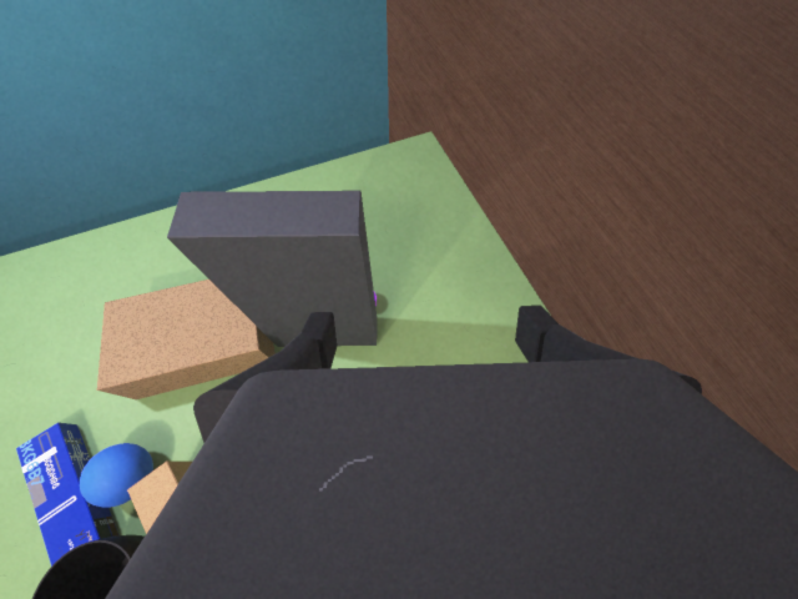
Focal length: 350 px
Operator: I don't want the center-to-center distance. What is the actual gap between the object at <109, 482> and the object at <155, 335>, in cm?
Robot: 5.2
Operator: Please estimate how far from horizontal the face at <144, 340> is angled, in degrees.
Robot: 0
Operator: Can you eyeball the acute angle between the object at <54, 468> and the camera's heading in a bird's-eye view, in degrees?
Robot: 39
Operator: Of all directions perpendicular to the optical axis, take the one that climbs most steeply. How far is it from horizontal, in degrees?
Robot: 25
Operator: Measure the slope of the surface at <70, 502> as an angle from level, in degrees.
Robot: 0
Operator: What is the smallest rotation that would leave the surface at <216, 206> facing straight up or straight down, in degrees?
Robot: 0
